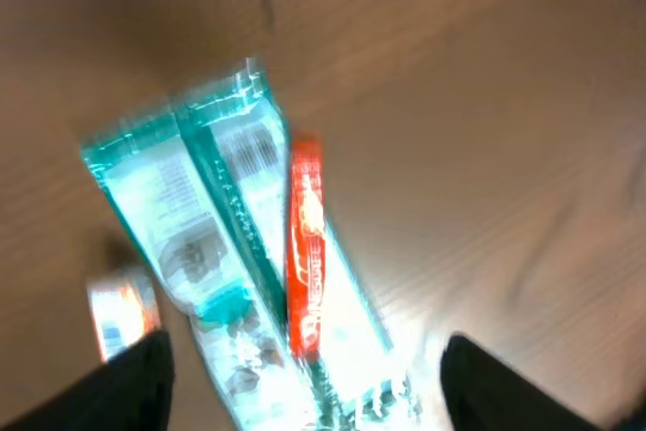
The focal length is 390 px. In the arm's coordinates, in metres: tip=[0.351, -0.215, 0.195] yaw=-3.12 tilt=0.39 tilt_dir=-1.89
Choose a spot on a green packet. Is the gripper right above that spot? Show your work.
Green packet: at (230, 115)
Where the gripper would land: (274, 237)
Error right in the image ≈ -0.032 m
Error up in the image ≈ 0.086 m
Image right, in the arm's axes = (cos(yaw), sin(yaw)) = (cos(-3.12), sin(-3.12)) = (-1.000, -0.022)
Image up, in the arm's axes = (-sin(yaw), cos(yaw)) = (0.022, -1.000)
Move = error right × image right + error up × image up = -0.032 × (-1.000, -0.022) + 0.086 × (0.022, -1.000) = (0.034, -0.085) m
Target = tip + move = (0.351, -0.215) + (0.034, -0.085) = (0.385, -0.300) m
Length of the move = √(0.034² + (-0.085)²) = 0.092 m
Lined up (within 0.02 m)? 0.092 ≥ 0.02, so no
